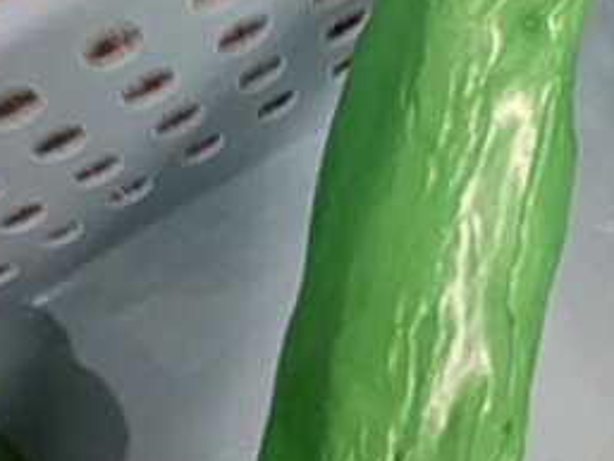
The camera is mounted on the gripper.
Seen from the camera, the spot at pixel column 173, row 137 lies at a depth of 0.127 m.
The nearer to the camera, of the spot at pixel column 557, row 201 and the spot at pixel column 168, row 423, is the spot at pixel column 557, row 201.
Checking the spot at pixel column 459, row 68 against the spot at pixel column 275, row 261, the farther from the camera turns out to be the spot at pixel column 275, row 261.
